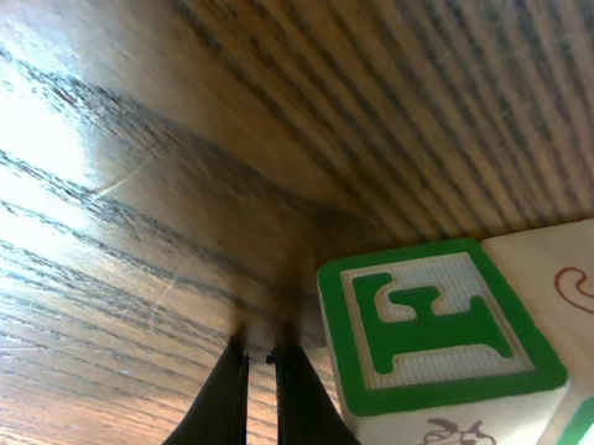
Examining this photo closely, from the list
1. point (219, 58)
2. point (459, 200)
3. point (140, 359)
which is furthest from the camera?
point (140, 359)

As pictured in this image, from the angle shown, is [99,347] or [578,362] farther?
[99,347]

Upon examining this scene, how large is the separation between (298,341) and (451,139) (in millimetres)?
55

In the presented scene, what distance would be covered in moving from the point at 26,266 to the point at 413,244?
7.2cm

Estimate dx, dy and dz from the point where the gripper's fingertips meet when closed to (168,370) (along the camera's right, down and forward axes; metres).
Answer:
(-0.021, 0.002, 0.001)

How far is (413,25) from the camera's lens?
0.052m

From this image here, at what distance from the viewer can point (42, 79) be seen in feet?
0.162

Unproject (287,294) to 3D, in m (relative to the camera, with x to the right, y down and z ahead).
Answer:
(-0.002, 0.015, 0.082)

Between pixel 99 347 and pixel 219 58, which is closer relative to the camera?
pixel 219 58

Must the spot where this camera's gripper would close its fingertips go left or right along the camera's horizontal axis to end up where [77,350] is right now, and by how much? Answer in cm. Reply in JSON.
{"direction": "left", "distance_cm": 4.0}

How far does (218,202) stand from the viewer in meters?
0.065

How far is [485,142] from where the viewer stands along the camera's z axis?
0.064 m

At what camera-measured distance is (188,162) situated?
0.060 metres

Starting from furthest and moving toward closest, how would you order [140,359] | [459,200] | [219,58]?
[140,359] > [459,200] > [219,58]

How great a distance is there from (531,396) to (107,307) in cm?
7.4

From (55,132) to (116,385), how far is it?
71 millimetres

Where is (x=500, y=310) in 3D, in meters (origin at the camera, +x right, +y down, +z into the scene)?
(0.031, 0.014, 0.065)

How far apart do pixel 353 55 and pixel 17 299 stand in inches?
2.98

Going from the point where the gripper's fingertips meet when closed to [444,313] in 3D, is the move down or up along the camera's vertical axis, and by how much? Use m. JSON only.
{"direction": "up", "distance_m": 0.020}

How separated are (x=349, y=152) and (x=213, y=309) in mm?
43

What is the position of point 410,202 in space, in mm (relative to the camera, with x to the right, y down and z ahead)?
(19, -3, 70)

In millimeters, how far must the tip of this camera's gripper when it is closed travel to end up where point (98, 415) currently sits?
52

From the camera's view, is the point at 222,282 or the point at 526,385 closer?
the point at 526,385

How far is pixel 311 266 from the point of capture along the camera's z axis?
0.078 metres

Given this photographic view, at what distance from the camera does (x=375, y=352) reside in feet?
0.205

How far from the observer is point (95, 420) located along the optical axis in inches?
4.28

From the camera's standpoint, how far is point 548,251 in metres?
0.073
